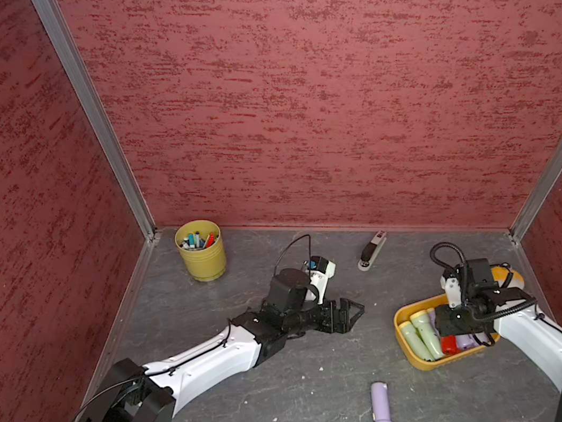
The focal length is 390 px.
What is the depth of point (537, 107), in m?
0.950
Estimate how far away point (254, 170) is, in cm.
108.8
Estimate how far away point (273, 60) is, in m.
0.856
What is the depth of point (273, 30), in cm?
80.9
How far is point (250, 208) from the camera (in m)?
1.204
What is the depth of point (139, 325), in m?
1.023
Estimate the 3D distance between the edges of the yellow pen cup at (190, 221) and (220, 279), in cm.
17.5
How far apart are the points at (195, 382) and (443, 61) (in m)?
0.830
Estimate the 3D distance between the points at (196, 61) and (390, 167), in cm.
55.2
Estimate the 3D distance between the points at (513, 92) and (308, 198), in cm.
59.0
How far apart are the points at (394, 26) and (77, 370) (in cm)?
104.3
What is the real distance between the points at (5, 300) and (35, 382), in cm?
18.9
